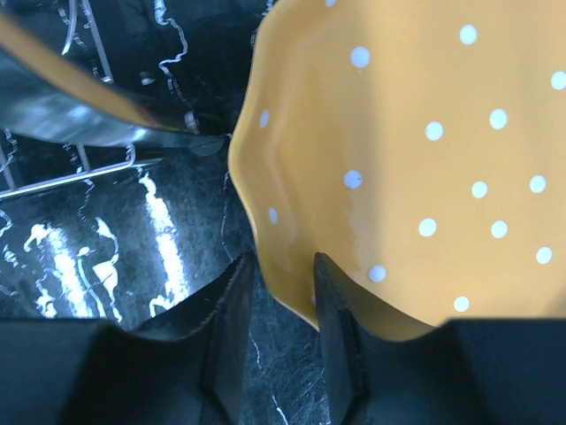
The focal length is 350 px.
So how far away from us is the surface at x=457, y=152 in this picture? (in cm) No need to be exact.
It's roughly 17 centimetres from the lens.
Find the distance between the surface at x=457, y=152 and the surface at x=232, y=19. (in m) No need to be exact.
Around 0.14 metres, point to point.
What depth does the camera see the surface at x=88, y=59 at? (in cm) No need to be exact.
I'd estimate 19 centimetres.
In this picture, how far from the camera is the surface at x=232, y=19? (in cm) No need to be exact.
Its depth is about 18 centimetres.
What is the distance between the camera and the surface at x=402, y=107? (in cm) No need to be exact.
About 17 centimetres.
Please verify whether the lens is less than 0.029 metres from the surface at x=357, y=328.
no
